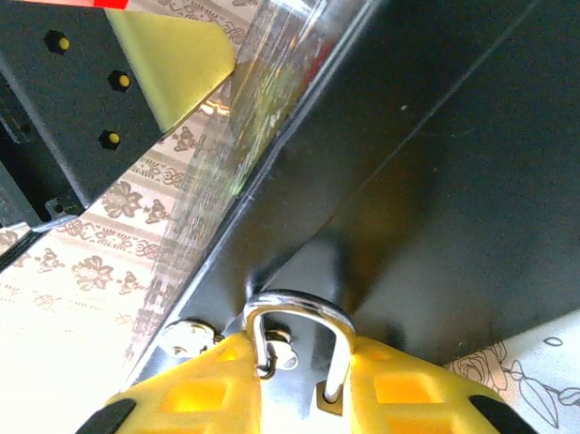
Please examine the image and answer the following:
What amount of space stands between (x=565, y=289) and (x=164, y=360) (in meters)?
0.107

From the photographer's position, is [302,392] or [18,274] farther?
[18,274]

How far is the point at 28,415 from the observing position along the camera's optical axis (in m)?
0.656

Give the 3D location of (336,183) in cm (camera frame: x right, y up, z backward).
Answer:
(0.8, 0.6, -6.1)

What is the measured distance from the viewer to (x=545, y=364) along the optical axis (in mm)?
89

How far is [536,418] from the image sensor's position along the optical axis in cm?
8.7

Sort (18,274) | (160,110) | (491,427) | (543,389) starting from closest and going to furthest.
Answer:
1. (491,427)
2. (543,389)
3. (160,110)
4. (18,274)

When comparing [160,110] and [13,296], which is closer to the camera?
[160,110]

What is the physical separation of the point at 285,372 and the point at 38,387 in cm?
75.2

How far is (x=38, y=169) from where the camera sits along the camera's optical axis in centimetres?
11.7

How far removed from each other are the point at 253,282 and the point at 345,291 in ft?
0.067

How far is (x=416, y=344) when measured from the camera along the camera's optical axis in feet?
0.329

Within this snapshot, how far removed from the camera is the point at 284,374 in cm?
10.8

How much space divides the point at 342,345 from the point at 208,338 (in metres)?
0.037

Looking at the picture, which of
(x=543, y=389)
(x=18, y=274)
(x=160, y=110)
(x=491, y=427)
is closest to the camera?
(x=491, y=427)

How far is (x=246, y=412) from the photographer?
2.58 inches

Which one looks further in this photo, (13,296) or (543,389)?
(13,296)

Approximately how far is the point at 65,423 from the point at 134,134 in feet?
2.587

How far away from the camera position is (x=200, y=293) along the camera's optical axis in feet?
0.279

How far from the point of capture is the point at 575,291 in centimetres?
8.1

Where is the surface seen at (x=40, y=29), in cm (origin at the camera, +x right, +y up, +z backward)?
(-6.5, 4.9, -9.6)

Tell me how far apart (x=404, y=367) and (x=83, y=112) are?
107mm

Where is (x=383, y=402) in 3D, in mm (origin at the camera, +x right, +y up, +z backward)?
(16, -33, -63)
